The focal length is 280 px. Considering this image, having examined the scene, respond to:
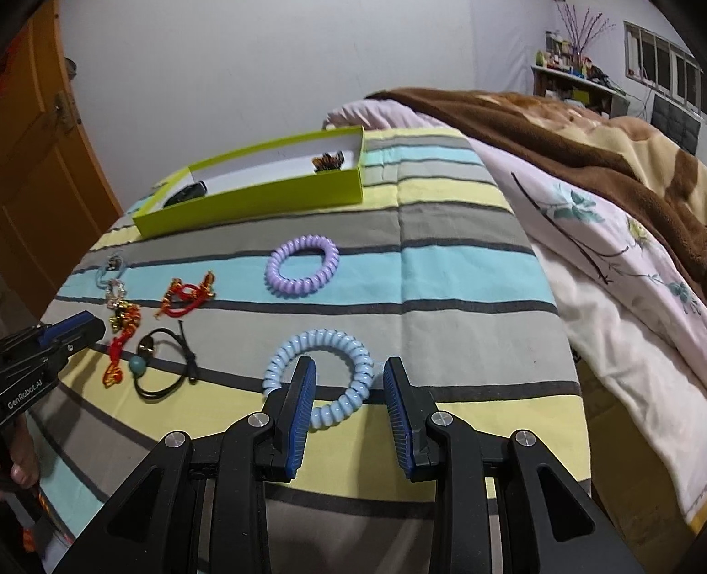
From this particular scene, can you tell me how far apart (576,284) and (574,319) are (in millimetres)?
47

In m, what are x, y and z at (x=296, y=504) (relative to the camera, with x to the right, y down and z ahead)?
(-0.023, 0.090, 0.089)

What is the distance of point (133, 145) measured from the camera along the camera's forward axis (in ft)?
2.883

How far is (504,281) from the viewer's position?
0.508 ft

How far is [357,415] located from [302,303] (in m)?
0.077

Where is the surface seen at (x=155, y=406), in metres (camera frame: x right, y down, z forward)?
(-0.118, 0.070, 0.126)

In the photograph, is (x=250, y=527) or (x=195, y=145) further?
(x=195, y=145)

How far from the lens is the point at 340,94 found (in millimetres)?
1150

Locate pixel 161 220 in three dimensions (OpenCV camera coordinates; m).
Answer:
(-0.214, -0.077, 0.256)

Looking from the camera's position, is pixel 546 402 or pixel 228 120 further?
pixel 228 120

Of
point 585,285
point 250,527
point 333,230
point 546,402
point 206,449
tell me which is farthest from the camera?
point 585,285

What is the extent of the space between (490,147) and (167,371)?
20.86 inches

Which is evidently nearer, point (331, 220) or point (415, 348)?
point (415, 348)

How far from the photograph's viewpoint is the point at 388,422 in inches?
4.43

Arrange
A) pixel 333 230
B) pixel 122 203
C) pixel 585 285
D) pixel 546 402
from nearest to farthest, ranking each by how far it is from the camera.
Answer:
pixel 546 402 < pixel 333 230 < pixel 585 285 < pixel 122 203

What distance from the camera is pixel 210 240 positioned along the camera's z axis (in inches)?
9.39

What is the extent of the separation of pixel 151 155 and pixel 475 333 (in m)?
1.453

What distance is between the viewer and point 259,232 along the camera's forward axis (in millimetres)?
231

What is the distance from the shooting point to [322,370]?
0.445 feet

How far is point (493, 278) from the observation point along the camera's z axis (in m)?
0.157

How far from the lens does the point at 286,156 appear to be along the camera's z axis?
351 mm

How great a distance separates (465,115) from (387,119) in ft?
0.573

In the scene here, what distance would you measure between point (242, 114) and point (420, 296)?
51.67 inches
